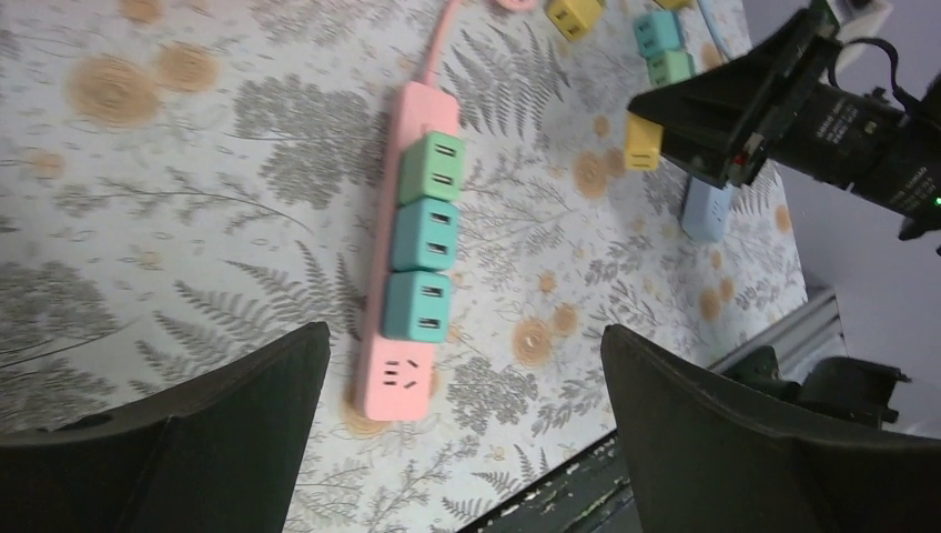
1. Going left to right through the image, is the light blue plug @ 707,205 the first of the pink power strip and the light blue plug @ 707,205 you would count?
no
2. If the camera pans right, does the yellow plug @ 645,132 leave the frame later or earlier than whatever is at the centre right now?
later
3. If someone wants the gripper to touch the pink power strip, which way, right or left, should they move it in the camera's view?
left
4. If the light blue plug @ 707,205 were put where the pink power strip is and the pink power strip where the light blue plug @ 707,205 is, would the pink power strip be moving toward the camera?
no
